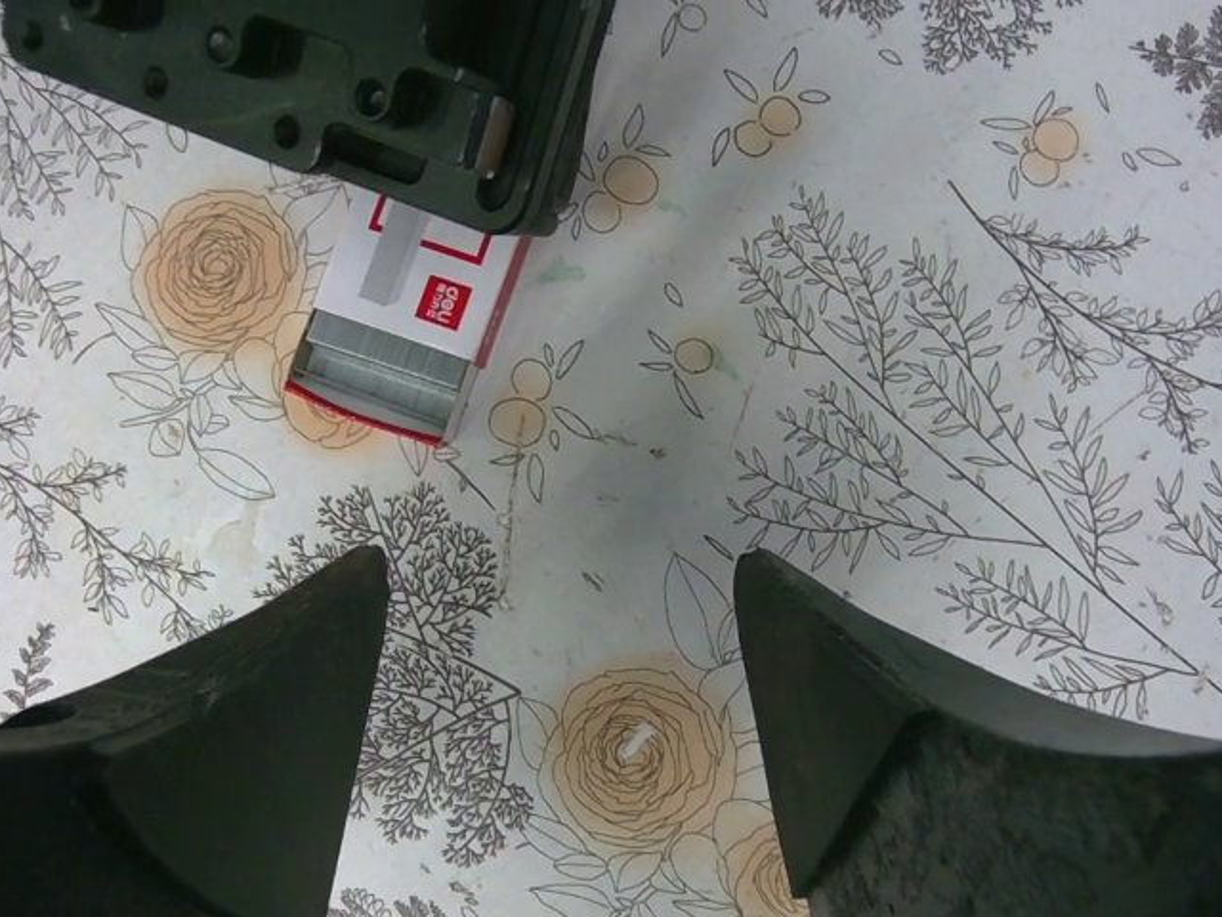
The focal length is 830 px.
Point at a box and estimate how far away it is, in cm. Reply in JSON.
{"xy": [417, 281], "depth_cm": 17.9}
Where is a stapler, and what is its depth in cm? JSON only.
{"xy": [417, 96], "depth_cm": 9.6}
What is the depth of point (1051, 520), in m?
0.175
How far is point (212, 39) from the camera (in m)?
0.099
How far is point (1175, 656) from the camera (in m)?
0.171
